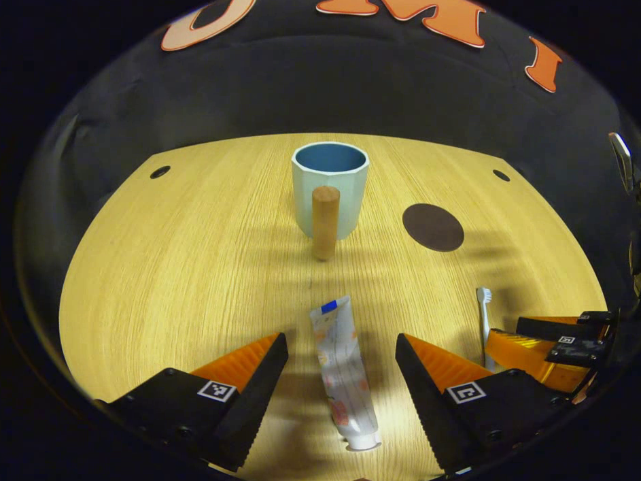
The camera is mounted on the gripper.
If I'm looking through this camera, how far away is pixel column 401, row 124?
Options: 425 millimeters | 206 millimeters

425 millimeters

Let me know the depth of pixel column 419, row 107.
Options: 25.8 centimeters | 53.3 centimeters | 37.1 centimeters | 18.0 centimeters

37.1 centimeters

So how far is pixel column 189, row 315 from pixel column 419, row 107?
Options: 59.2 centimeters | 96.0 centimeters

59.2 centimeters

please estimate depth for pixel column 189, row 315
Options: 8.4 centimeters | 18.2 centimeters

18.2 centimeters

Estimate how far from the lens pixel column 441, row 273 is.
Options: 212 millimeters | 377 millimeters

212 millimeters

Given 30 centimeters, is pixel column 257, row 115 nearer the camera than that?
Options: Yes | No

No

